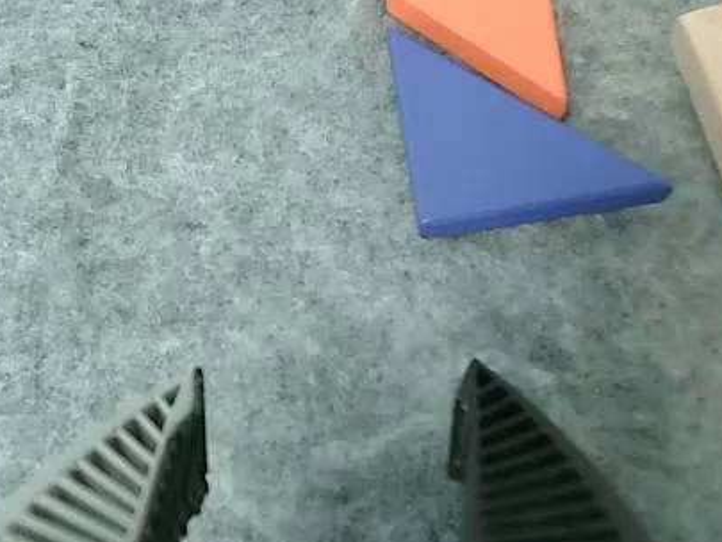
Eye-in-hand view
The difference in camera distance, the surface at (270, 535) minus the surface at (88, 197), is -25 millimetres.
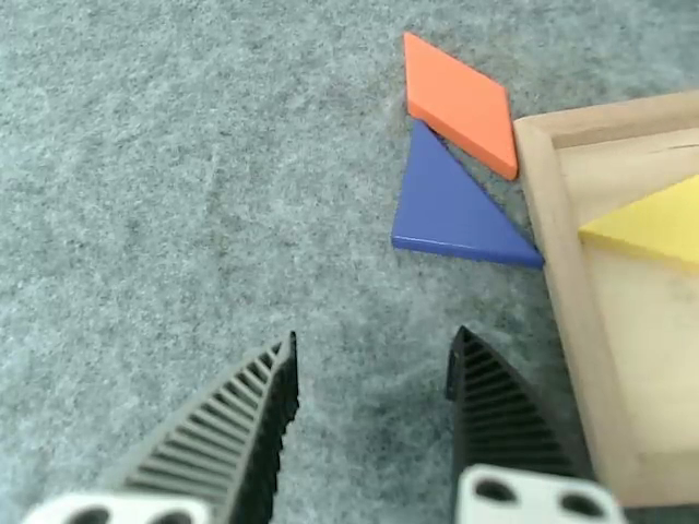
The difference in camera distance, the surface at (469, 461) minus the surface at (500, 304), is -77 millimetres.
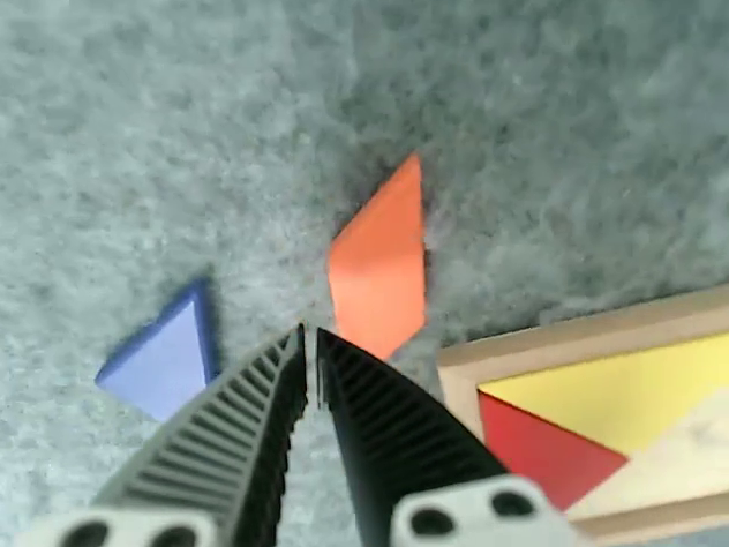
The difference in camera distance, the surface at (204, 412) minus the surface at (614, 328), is -60 millimetres.
